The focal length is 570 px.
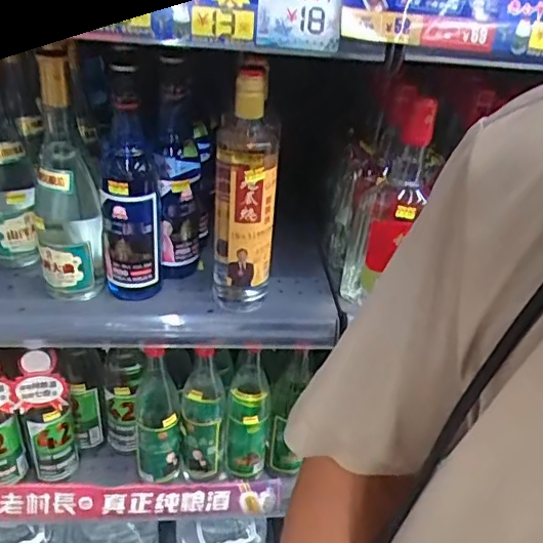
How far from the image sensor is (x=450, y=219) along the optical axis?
245 millimetres

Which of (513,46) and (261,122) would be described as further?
(261,122)

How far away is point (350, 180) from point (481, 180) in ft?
1.639

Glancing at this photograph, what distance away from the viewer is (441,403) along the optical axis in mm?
291

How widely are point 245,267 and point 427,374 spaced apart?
37.4 cm

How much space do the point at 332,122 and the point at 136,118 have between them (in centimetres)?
28.4

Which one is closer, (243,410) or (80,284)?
(80,284)

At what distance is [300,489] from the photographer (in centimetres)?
38.4

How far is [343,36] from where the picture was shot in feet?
1.626

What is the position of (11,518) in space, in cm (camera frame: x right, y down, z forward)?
(-36.9, 35.2, 81.5)

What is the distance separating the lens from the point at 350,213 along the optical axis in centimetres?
74.6

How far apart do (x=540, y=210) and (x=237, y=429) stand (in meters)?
0.677

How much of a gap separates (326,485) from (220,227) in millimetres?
347

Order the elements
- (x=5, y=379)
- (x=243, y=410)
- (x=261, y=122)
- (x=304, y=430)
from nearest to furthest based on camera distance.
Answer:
(x=304, y=430)
(x=261, y=122)
(x=5, y=379)
(x=243, y=410)

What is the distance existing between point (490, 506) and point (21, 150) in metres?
0.586

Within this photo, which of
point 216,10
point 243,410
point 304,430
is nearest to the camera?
point 304,430

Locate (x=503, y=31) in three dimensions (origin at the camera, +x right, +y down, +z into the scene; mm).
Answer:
(207, -214, 511)

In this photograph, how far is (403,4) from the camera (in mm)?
493

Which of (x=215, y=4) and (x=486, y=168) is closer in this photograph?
(x=486, y=168)

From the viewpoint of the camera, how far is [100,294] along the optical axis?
68.6 cm

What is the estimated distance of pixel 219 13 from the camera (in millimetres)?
469

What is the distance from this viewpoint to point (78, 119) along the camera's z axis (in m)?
0.727

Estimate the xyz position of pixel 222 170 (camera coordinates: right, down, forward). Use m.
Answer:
(-0.050, -0.105, 0.593)
